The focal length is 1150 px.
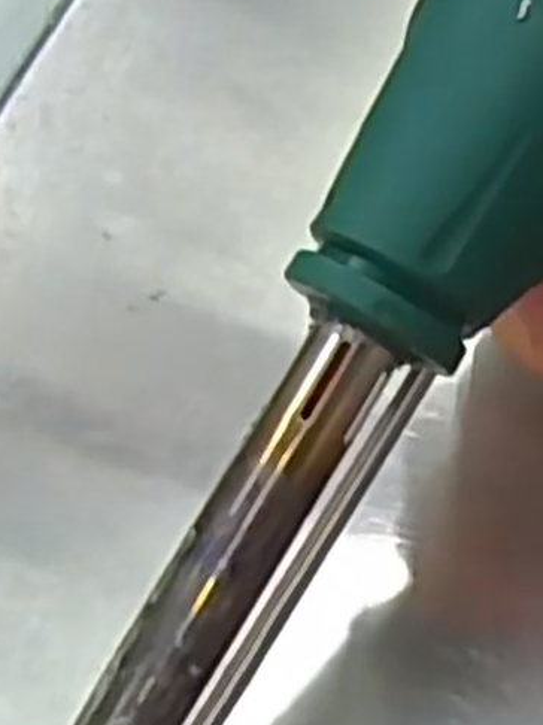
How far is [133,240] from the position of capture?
28.8 centimetres

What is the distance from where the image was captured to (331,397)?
15.3 centimetres

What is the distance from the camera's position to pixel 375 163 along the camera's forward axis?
15.1 cm

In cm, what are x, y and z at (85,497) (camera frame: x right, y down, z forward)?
(-3.7, 2.6, 24.8)

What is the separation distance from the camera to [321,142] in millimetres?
305

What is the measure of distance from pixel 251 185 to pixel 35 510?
10.0 centimetres

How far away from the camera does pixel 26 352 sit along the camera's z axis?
10.64 inches

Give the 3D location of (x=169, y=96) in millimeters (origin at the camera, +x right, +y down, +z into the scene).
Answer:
(-29, -76, 324)

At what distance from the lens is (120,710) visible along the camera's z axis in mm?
153

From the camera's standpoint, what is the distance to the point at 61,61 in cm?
33.2

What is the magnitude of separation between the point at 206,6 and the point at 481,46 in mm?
221

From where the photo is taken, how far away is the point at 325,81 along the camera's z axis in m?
0.325

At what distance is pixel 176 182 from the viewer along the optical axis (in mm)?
300

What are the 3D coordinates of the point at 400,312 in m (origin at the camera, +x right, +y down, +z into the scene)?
(0.016, -0.006, 0.147)

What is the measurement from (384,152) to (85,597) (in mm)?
122

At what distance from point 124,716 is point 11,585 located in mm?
91
